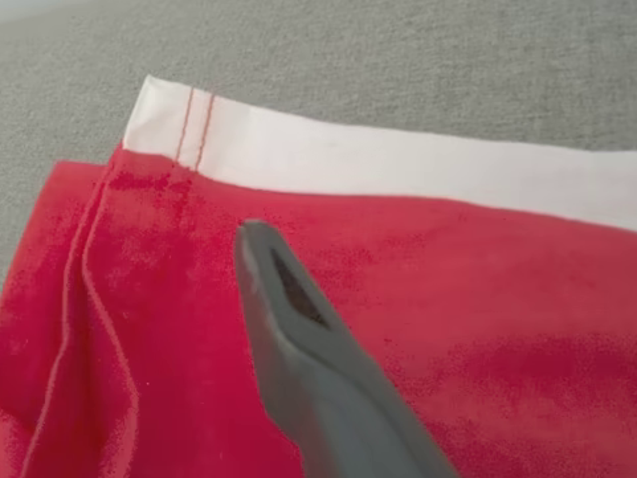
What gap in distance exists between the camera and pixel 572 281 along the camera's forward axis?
0.486ft

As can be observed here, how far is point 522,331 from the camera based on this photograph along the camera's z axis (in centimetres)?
14.3

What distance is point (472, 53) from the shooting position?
206 millimetres

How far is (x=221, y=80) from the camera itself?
0.233 m

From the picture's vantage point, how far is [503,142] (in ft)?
0.601

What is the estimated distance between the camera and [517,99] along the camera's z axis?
19.2 centimetres

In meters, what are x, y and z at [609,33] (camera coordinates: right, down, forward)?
(0.076, -0.056, 0.197)

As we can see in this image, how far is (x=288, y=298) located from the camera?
96 millimetres

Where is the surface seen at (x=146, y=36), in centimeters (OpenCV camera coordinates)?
(-7.2, -8.8, 27.2)

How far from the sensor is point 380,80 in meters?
0.210

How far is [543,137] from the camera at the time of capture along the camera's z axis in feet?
0.599

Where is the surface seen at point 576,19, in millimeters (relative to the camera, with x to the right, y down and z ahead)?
(71, -63, 204)

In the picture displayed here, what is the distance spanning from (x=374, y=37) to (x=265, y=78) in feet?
0.123
